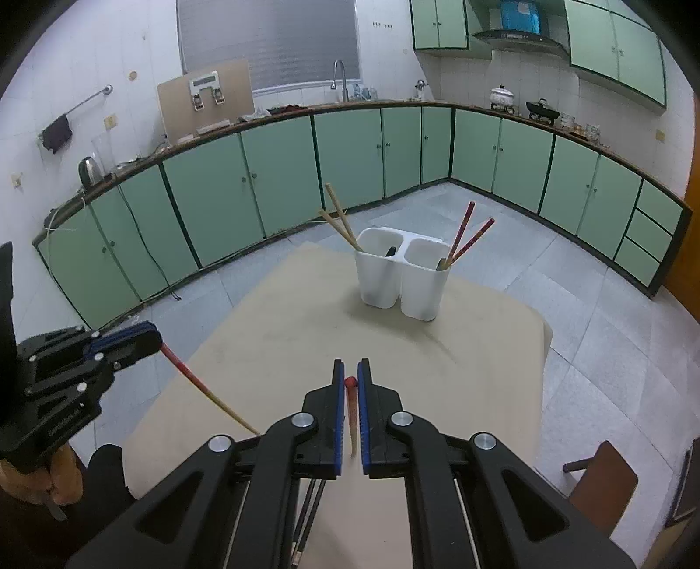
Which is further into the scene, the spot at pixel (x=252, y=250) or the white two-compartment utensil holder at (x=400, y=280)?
the spot at pixel (x=252, y=250)
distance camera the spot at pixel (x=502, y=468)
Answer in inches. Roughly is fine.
2 in
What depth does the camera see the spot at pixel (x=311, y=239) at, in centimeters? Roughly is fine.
165 cm
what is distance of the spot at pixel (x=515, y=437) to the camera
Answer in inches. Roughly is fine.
11 in
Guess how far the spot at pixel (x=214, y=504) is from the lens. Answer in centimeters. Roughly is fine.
5 cm
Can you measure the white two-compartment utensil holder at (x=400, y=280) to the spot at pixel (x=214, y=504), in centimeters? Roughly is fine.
39 cm
